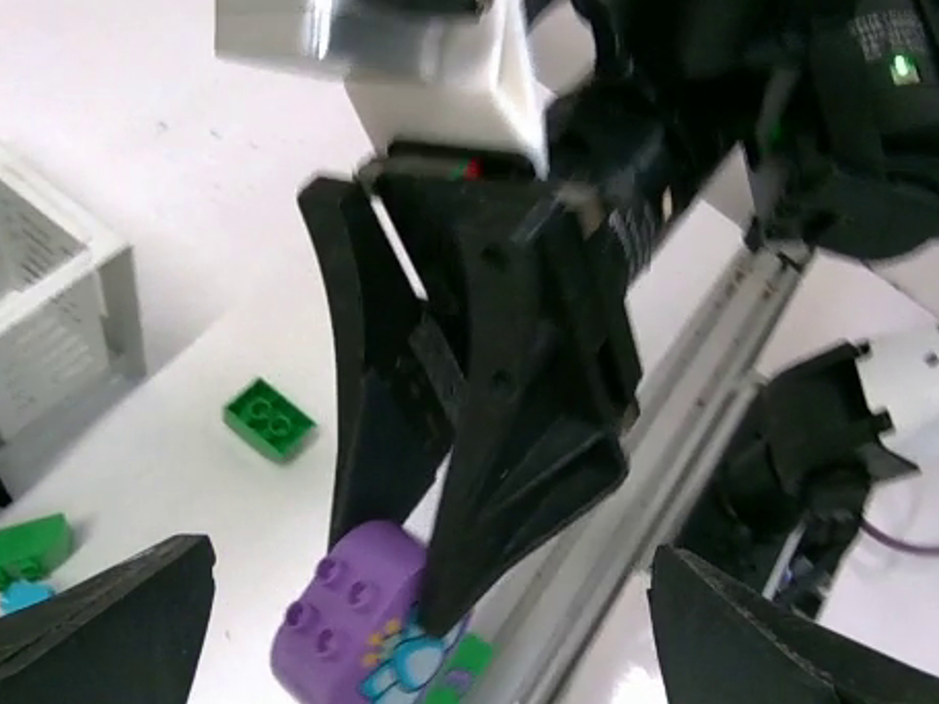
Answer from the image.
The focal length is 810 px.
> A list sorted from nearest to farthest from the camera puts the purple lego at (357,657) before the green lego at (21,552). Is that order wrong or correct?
correct
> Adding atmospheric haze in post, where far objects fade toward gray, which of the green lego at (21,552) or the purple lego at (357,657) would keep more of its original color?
the purple lego
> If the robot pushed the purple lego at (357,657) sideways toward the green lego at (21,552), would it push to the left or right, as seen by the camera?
left
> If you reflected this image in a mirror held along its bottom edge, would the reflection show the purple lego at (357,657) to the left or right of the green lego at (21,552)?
right
